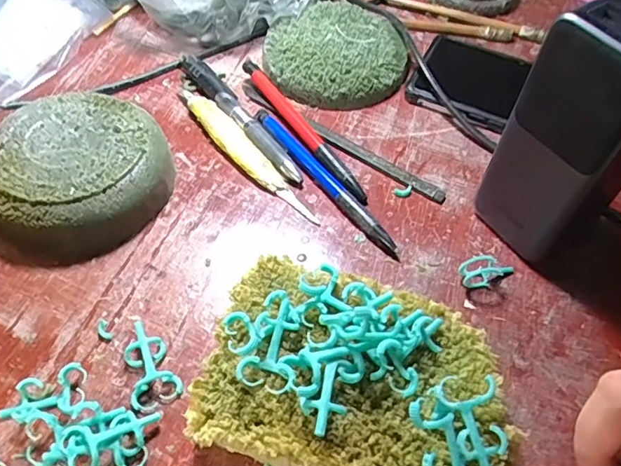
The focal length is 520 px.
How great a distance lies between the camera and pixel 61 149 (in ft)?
0.959

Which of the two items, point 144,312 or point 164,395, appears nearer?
point 164,395

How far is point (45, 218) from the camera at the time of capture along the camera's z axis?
0.901 ft

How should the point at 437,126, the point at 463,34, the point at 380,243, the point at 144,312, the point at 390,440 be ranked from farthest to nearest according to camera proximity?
the point at 463,34 → the point at 437,126 → the point at 380,243 → the point at 144,312 → the point at 390,440

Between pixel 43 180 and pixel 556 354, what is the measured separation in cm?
28.7

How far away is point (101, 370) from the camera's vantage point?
10.03 inches

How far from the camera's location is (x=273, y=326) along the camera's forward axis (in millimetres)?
221

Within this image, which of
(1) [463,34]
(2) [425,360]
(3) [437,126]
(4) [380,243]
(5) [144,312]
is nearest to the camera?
(2) [425,360]

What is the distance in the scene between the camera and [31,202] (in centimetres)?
27.4

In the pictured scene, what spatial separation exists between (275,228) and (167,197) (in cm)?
6.8

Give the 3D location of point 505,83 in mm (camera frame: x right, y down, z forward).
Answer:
(147, -113, 394)

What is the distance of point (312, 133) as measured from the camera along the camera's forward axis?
349 mm

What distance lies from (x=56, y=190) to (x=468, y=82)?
0.993 ft

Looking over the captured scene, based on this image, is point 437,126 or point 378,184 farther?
point 437,126

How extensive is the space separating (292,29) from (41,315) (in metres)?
0.265

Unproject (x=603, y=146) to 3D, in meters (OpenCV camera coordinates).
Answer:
(0.127, -0.038, 0.226)

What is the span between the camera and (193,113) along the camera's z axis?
0.362 metres

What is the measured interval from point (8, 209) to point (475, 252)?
0.262 metres

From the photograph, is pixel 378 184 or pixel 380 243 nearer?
pixel 380 243

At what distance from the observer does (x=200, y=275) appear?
0.948 feet

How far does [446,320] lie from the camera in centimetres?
23.8

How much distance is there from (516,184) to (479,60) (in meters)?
0.167

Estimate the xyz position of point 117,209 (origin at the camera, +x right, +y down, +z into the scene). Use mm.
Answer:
(-106, -13, 285)
